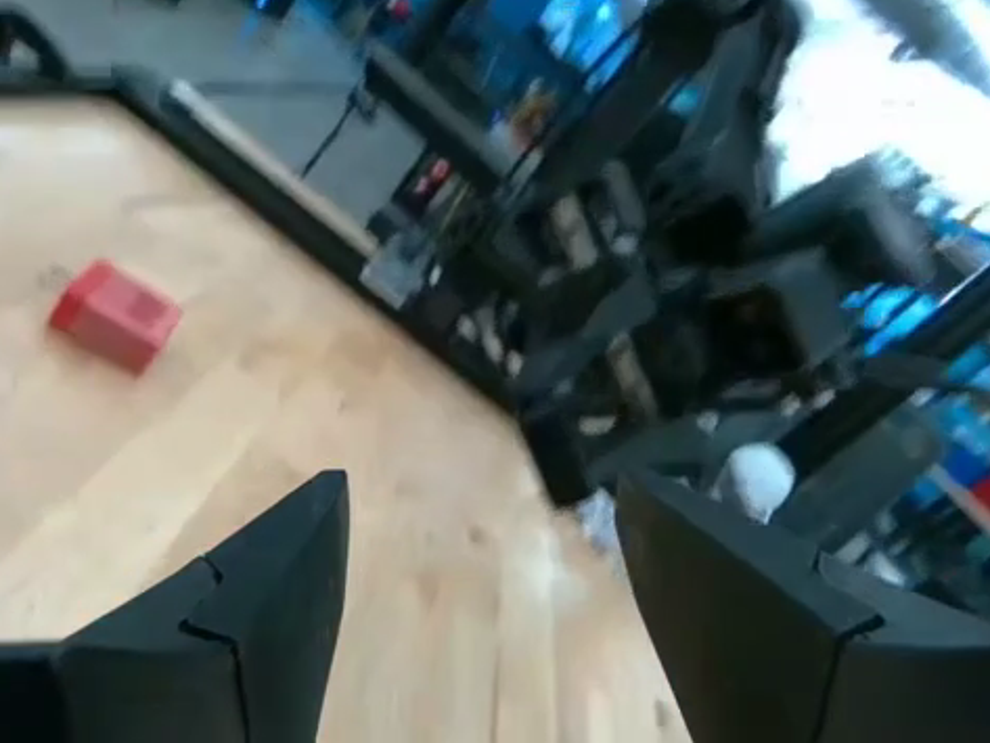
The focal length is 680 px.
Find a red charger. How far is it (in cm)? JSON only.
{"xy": [111, 312], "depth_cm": 35.4}
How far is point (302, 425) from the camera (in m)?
0.44
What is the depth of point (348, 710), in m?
0.30
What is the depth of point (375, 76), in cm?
107.1
